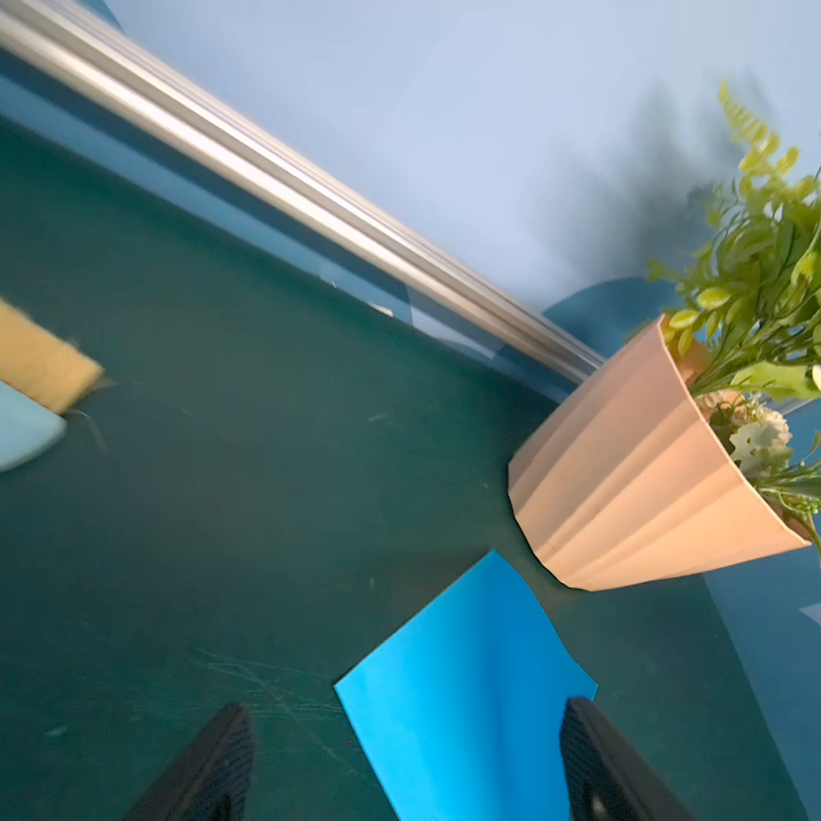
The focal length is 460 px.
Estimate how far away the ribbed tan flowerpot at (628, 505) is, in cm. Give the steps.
Actual size: about 16.6 cm
Edges: (544, 564), (719, 442)
Size in pixels = sqrt((719 - 544)^2 + (564 - 442)^2) = 213 px
Distance = focal length * actual size / size in pixels = 460 * 16.6 / 213 = 35.8 cm
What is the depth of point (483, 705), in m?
0.301
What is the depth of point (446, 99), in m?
0.341
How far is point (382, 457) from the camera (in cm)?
34.8
